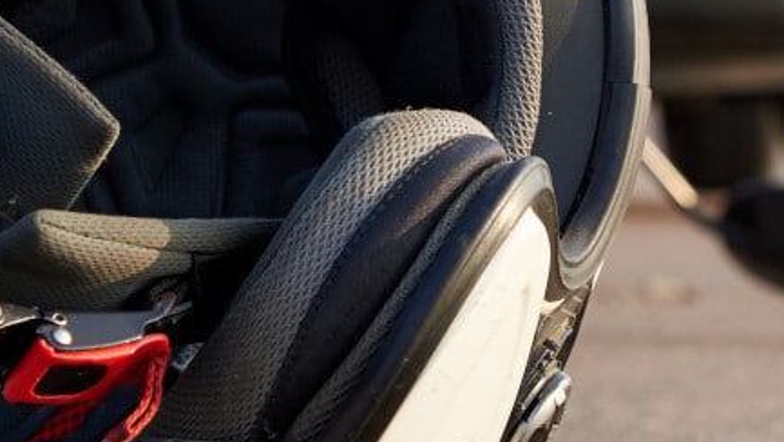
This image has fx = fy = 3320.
the red strap buckle depth estimate ... 78.2 cm
